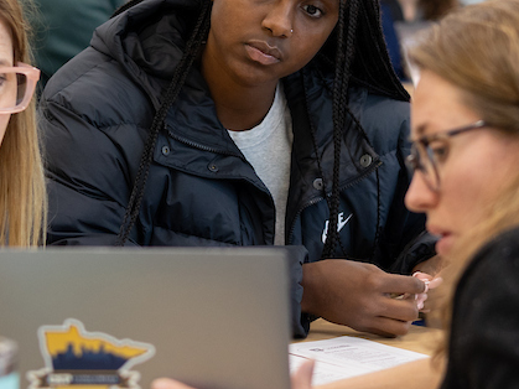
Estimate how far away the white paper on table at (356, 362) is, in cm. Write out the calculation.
Edges: (291, 372), (423, 354)
Real size ≈ 16.8 cm
Size in pixels = √((423 - 291)² + (372 - 354)²) = 133 px
Focal length ≈ 1490 px
Depth = focal length · real size / size in pixels = 1490 · 16.8 / 133 = 188.2 cm
